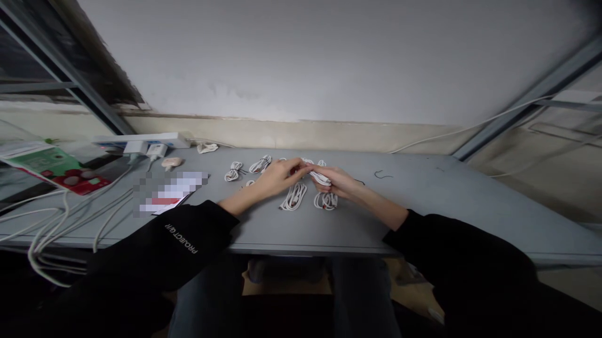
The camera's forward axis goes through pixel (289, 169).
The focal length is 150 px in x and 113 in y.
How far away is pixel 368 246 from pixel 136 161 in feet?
2.032

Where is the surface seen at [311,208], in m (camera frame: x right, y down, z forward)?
(0.045, 0.104, 0.298)

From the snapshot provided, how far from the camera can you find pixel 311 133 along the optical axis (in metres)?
0.487

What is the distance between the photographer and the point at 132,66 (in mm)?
374

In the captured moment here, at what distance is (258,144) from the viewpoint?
0.530 meters

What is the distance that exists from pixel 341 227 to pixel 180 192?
0.366 metres

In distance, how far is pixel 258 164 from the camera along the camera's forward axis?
1.332 feet

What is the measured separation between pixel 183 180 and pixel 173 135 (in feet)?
0.694

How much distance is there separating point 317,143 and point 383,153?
250mm

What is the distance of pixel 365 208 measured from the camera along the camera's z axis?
0.266 meters

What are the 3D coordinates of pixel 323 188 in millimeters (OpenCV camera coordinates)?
(67, 51, 291)

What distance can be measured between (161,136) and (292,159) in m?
0.434

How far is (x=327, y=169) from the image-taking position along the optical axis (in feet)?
0.983

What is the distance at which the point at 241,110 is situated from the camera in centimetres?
44.3

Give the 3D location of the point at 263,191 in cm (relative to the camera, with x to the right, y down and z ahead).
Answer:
(-4.5, 4.9, 25.6)

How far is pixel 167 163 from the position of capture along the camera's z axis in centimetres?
41.0

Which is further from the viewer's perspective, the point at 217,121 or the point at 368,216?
the point at 217,121

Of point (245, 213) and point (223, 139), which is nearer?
point (245, 213)

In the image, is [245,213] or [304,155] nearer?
[245,213]

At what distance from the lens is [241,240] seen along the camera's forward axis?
242mm

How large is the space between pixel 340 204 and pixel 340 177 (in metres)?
0.082
